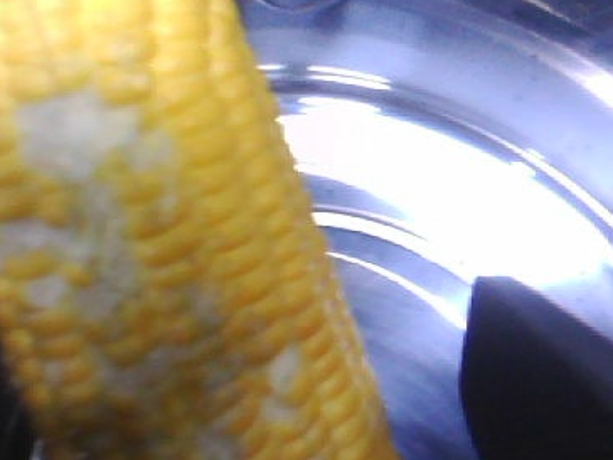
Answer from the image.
Need depth of the cob at (127, 184) from the camera. (Unit: cm) -> 8.7 cm.
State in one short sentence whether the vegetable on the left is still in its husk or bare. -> It is bare, with its kernels exposed.
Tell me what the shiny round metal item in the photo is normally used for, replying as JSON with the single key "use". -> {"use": "holding or preparing food"}
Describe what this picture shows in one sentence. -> A yellow corn cob with some pale, damaged-looking patches is seen close up over a shiny round metal surface, with a dark object at the lower right.
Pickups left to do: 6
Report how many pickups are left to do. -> 6 pickups
